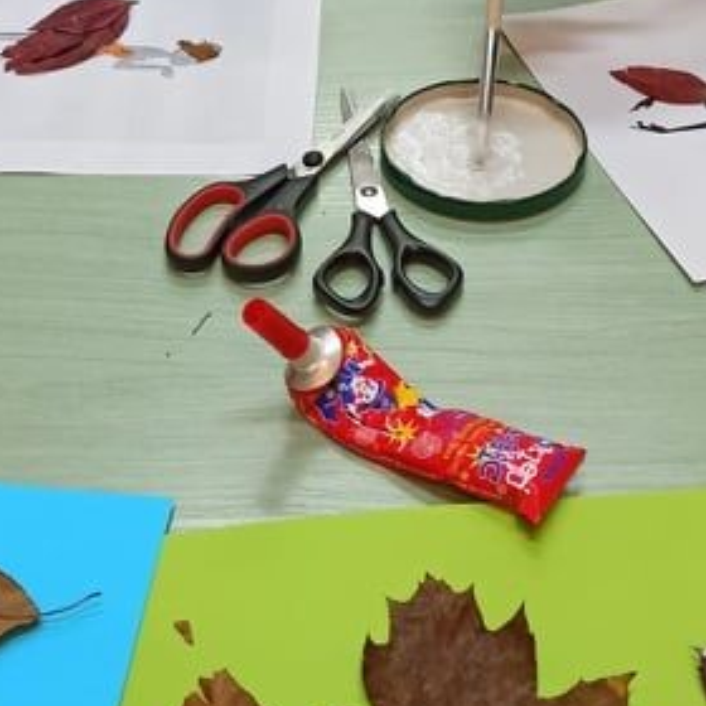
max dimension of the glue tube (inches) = 5
